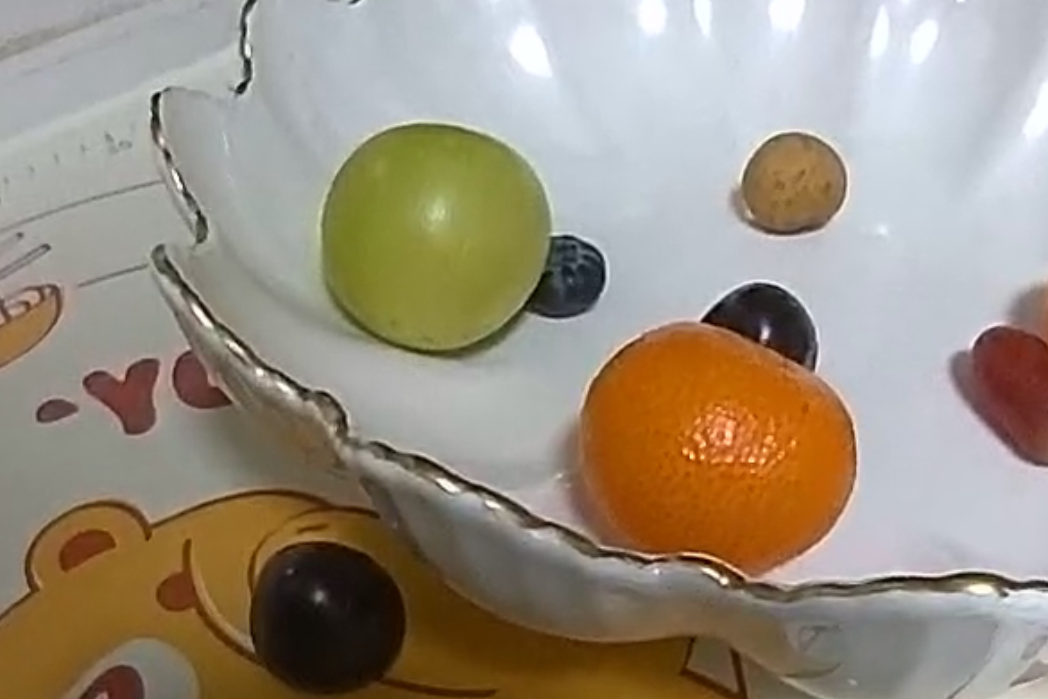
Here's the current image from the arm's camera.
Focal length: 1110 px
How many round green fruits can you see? There is one round green fruit.
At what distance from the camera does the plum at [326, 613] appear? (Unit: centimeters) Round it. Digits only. 18
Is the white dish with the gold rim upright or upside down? It is upright, with its open side facing up.
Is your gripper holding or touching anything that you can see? No, my gripper isn't in view, and nothing in the photo is visibly being held.
